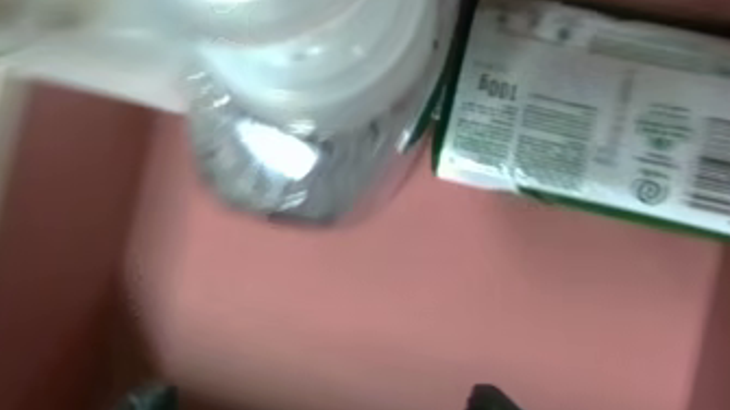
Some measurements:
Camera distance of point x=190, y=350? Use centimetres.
Maybe 24.0 cm.

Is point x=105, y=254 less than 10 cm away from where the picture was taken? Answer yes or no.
No.

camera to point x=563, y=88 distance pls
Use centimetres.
Depth: 20.2 cm.

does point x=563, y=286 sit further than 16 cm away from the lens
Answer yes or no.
Yes.

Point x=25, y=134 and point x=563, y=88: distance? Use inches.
Around 5.6 in, point to point.

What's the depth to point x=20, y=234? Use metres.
The camera is 0.173 m from point x=20, y=234.

